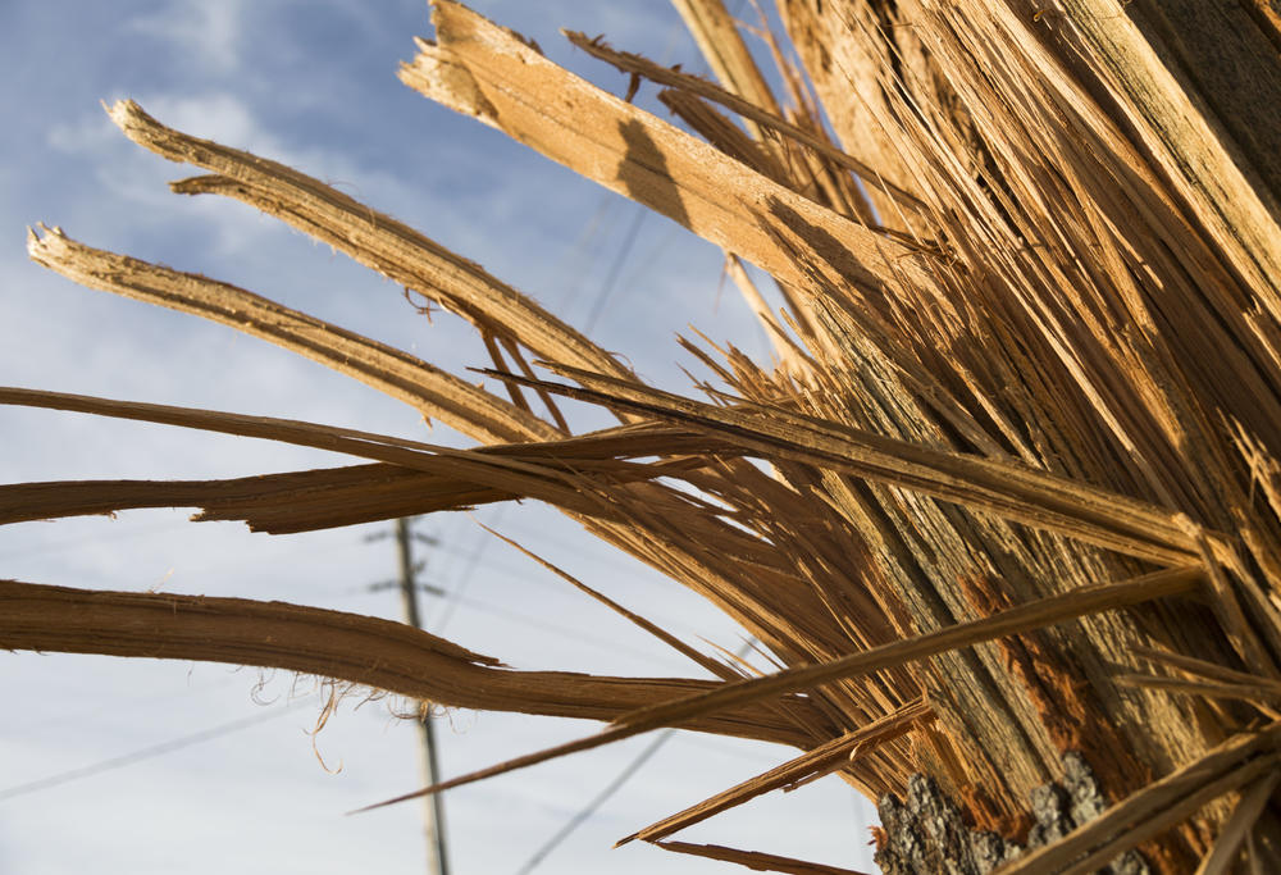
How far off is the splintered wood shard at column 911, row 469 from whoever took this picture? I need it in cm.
The depth is 85.7 centimetres.
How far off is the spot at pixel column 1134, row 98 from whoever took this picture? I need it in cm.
The depth is 98.8 centimetres.
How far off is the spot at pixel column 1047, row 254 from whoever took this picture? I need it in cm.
The depth is 98.6 centimetres.
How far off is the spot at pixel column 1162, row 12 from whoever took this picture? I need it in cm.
The depth is 100.1 centimetres.
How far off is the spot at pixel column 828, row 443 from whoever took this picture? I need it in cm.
The depth is 86.5 centimetres.
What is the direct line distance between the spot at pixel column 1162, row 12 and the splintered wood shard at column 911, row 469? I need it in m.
I get 0.374 metres.
